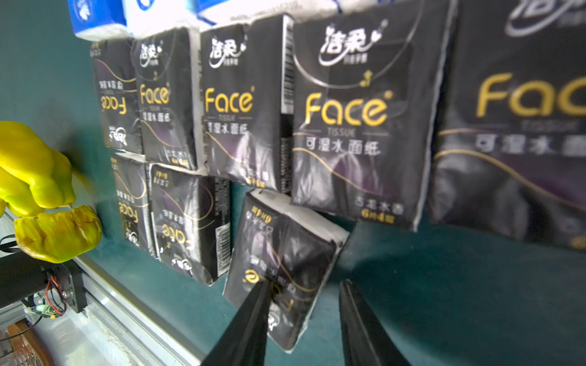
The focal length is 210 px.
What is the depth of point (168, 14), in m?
0.090
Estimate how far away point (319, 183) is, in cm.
7.5
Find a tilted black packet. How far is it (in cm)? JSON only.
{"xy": [285, 250], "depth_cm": 8.8}
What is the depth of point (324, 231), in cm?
8.6
